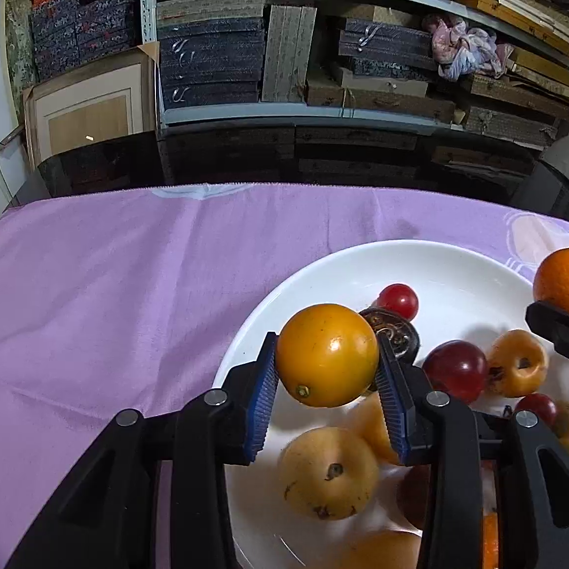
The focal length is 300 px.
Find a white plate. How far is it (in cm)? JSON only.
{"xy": [473, 298], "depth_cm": 21.3}
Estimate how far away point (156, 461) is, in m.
0.060
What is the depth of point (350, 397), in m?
0.099
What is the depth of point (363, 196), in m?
0.310
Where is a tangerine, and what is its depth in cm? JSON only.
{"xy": [568, 280], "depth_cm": 11.1}
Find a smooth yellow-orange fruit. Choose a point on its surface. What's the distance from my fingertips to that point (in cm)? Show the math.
Where the fingertips would meet: pixel (326, 343), depth ≈ 13.1 cm
Smooth yellow-orange fruit: pixel (327, 347), depth ≈ 9.6 cm
Ahead = object depth − fingertip depth = 9.6 − 13.1 = -3.5 cm
Right of the fingertips ≈ 0.0 cm
Down from the fingertips ≈ -0.8 cm
Straight-line distance = √(ahead² + right² + down²) = √((-3.5)² + 0.0² + (-0.8)²) = 3.6 cm
